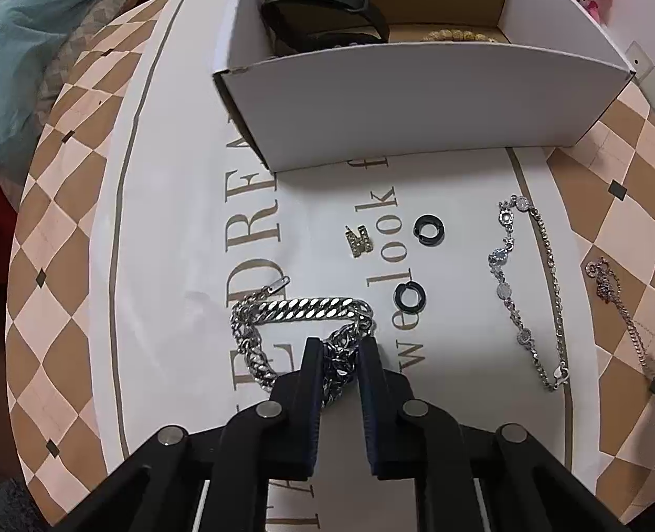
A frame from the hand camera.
| depth of the spot at pixel (492, 320) | 125 millimeters |
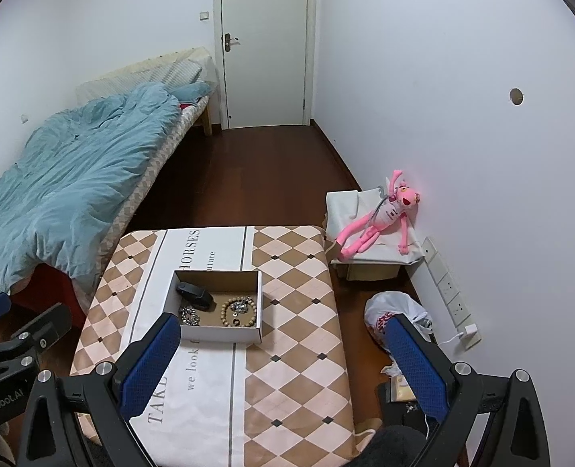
| depth of the spot at pixel (333, 419) | 315 millimeters |
